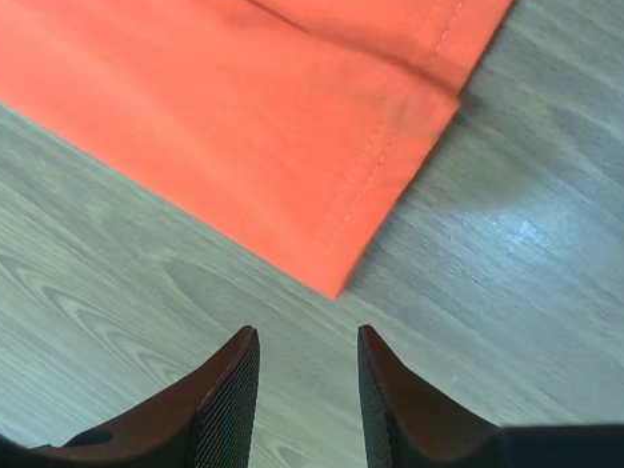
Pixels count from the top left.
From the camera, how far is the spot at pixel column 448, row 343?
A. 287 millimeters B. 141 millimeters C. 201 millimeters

C

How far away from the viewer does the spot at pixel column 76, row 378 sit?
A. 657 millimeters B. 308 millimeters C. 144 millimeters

B

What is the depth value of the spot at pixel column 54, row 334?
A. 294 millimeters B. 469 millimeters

A

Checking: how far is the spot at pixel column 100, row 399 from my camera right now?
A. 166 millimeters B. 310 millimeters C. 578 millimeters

B

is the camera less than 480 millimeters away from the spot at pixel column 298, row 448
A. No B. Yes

B

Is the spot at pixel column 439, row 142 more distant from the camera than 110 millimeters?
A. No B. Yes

B

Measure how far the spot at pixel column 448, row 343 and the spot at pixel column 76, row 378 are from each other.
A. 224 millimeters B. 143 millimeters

A

